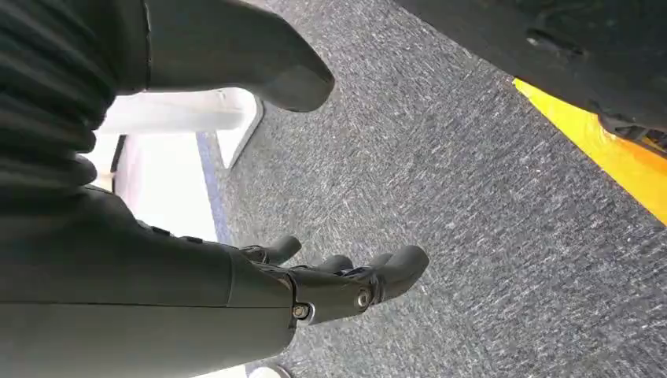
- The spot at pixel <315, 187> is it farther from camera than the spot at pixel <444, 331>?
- Yes
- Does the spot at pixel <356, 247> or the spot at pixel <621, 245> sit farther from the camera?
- The spot at pixel <356, 247>
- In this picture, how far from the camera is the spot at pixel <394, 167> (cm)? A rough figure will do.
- 76 cm
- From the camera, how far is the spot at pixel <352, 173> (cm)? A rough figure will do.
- 86 cm
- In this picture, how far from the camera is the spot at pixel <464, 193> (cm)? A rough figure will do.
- 63 cm
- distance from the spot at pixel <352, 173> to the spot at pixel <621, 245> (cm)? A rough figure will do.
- 54 cm
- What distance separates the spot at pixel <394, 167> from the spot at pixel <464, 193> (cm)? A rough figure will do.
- 18 cm
